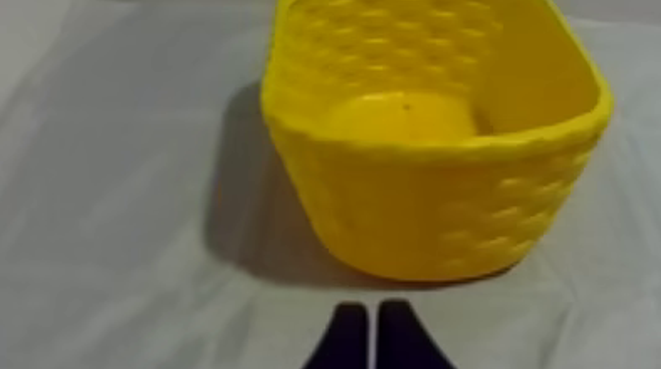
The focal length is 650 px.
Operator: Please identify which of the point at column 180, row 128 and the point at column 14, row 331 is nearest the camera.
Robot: point at column 14, row 331
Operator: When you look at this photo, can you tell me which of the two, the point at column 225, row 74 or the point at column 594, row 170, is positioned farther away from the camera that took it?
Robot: point at column 225, row 74
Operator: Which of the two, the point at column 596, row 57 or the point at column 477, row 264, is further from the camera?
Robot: point at column 596, row 57
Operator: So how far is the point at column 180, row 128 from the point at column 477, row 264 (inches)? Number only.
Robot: 10.5
